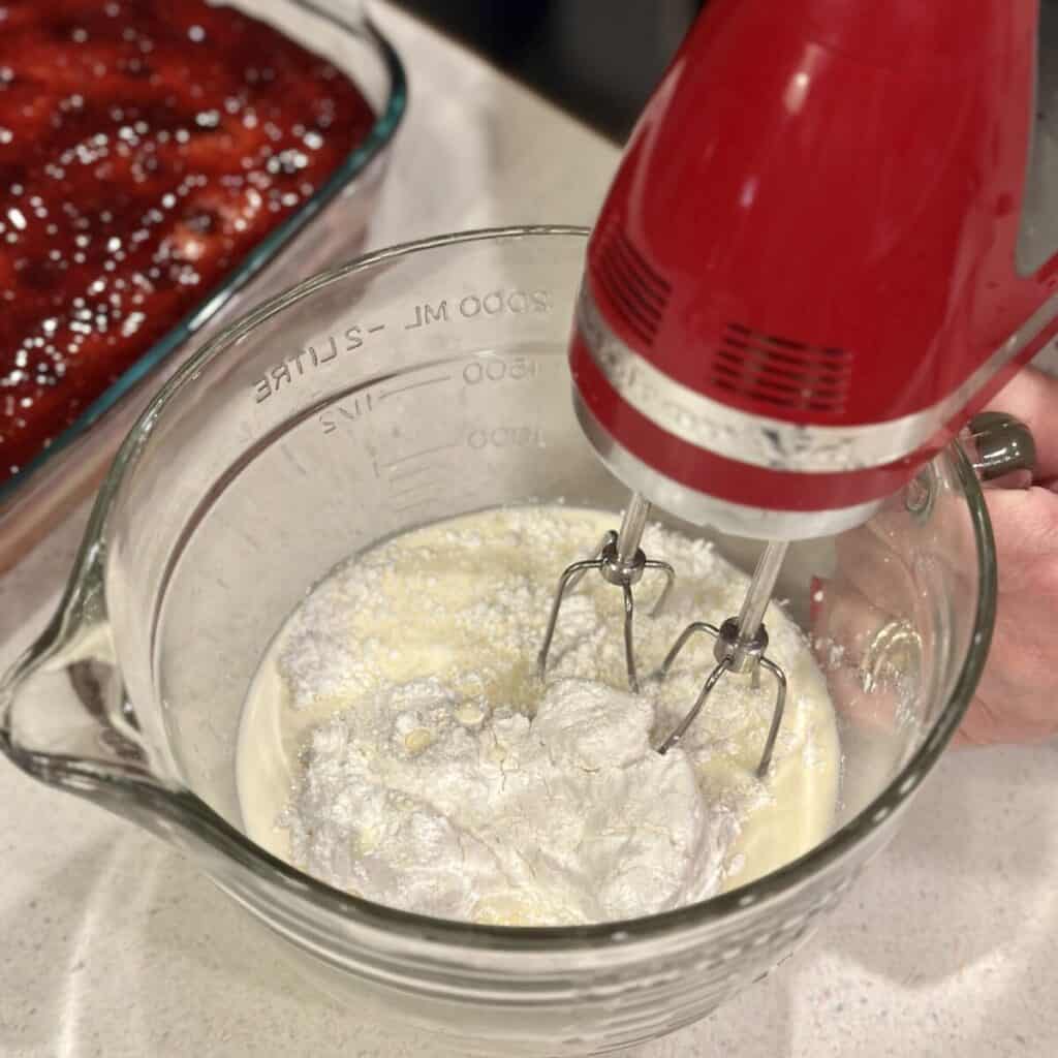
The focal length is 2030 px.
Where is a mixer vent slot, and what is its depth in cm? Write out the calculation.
Pixel: (781, 370)
Edge pixels: (713, 355), (847, 386)
Apparent size = √((847 − 713)² + (386 − 355)²) = 138 px
Actual size ≈ 3.6 cm
Depth = focal length × actual size / apparent size = 2030 × 3.6 / 138 = 53.0 cm
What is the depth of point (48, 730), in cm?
59.3
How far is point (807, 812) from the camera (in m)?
0.719
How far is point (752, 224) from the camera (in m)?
0.520
